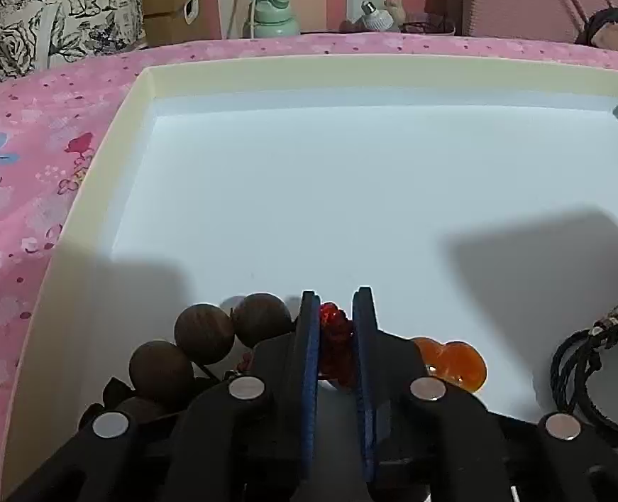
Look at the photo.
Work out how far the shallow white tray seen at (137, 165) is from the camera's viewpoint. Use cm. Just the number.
21.5
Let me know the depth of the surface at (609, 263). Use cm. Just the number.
16.8
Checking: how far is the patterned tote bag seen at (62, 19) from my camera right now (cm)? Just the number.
45.8
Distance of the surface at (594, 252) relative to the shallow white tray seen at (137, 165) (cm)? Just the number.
23.1
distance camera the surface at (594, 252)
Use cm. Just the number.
17.3
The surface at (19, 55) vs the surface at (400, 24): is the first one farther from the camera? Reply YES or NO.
NO.
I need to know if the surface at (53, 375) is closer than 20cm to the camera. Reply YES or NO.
YES.
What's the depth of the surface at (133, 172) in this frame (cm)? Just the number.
20.9
